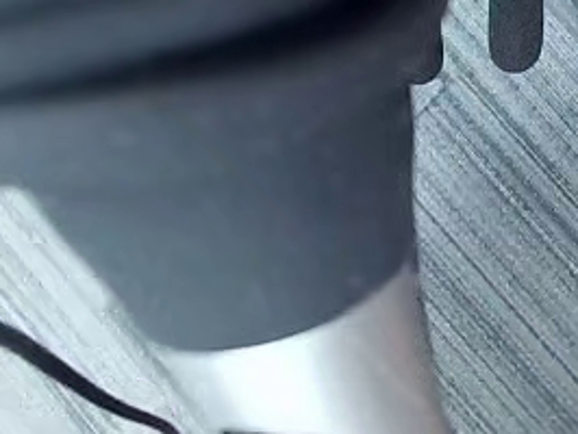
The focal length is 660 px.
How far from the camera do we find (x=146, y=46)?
0.050m

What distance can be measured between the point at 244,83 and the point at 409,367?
0.113 feet

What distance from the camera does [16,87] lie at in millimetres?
55

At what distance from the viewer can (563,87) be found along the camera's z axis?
0.556 m

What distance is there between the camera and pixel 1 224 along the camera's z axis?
0.894m

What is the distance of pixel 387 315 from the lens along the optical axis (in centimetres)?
6.4

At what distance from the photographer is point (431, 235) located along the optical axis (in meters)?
0.637

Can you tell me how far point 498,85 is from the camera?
1.915 feet

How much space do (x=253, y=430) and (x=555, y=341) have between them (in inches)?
23.41

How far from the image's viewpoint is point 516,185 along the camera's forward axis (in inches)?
23.24

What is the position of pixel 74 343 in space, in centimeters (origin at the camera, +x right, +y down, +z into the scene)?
(-25.3, 15.6, 87.5)

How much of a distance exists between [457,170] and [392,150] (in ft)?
1.894

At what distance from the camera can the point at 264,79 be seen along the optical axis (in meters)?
0.050

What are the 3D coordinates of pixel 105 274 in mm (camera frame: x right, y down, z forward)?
(-17, 5, 66)

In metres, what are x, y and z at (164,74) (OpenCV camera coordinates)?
(-0.009, -0.010, 0.050)

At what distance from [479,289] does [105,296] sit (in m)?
0.455

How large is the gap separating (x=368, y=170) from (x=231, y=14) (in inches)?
0.67

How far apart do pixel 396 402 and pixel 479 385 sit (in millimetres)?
618
